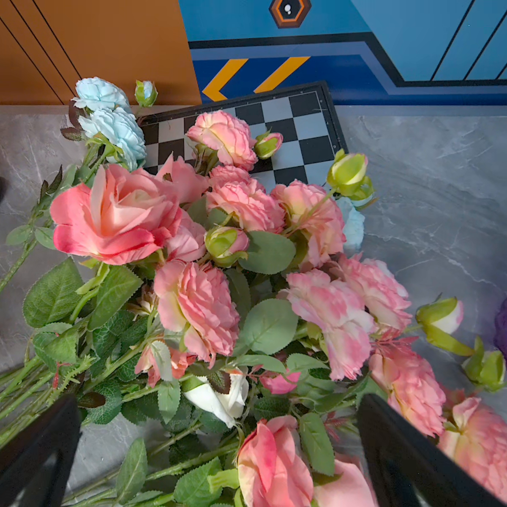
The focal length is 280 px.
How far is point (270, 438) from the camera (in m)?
0.200
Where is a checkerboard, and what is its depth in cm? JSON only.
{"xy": [295, 111], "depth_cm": 36.4}
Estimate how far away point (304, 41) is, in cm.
36.3
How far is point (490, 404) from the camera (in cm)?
25.1
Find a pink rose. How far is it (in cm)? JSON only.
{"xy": [118, 219], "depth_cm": 15.5}
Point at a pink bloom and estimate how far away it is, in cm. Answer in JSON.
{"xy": [326, 301], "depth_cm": 18.7}
